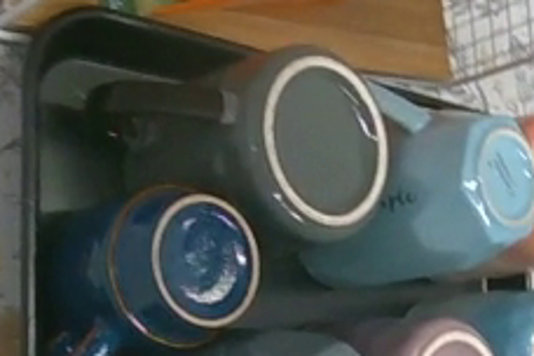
Question: Given that the light blue mug at pixel 460,188 won't move, must the black tray at pixel 85,48 go left or right to reach it?
Answer: right

Question: Which way does the black tray at pixel 85,48 have to go in the picture to reach the dark blue mug at pixel 158,265? Up or down?
Answer: down

Question: Answer down or up: on screen, which way is the light blue mug at pixel 460,188 from the dark blue mug at pixel 158,265?
Answer: up

Question: In this image, would the light blue mug at pixel 460,188 be right or left of the dark blue mug at pixel 158,265?
Answer: right

Question: From this view, does the dark blue mug at pixel 158,265 appear wider than 10 centimetres?
Answer: No.

